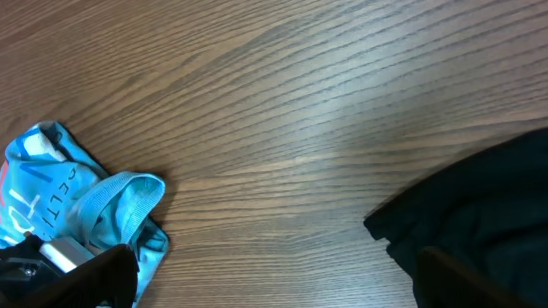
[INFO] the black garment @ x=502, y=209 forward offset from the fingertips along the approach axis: 132 millimeters
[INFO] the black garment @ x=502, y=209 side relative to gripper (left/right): Right
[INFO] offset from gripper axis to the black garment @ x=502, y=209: Right 173 millimeters, down 76 millimeters
